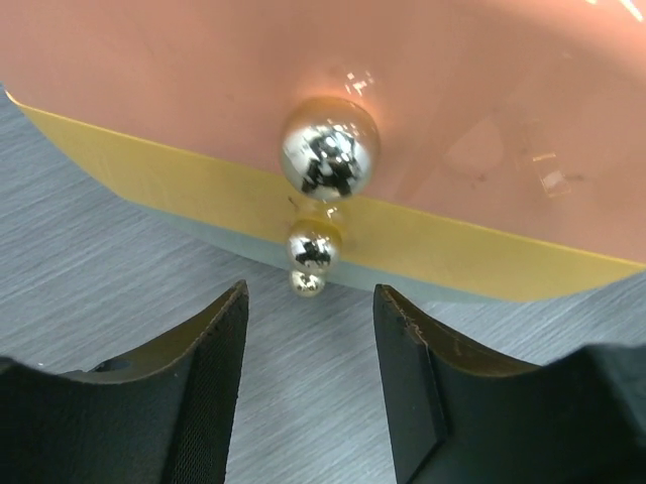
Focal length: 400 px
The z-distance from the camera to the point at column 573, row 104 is 7 centimeters.
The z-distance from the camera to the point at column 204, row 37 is 8 centimeters.
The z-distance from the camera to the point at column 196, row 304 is 28 centimeters.
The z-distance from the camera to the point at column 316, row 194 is 9 centimeters.
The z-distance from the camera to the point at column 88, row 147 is 14 centimeters.
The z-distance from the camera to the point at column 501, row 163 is 9 centimeters.
